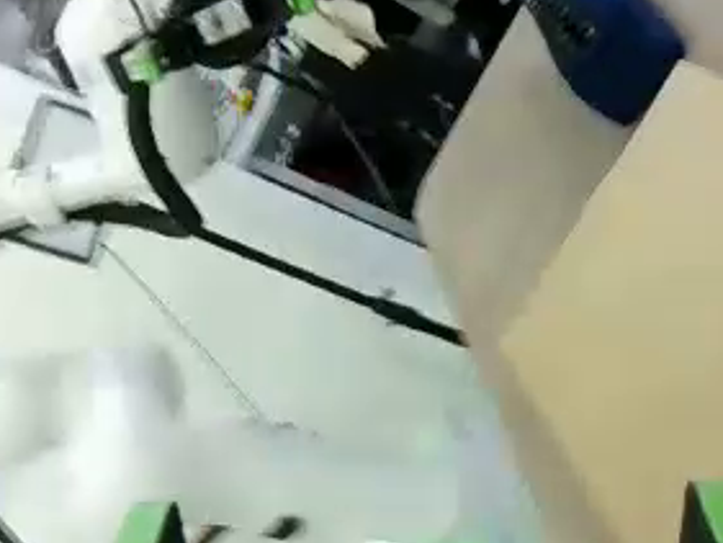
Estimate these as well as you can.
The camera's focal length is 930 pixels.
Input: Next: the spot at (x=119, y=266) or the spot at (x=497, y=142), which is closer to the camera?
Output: spot at (x=497, y=142)
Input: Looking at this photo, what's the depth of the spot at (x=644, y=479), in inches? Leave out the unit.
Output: 14.6
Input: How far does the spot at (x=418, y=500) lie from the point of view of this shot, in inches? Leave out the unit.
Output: 35.8
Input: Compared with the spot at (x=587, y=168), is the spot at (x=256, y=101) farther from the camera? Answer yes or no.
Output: yes
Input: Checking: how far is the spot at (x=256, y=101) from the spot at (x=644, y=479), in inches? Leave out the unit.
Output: 109.5
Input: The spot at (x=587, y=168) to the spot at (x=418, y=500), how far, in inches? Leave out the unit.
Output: 15.8
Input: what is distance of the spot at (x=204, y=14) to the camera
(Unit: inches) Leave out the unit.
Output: 21.7
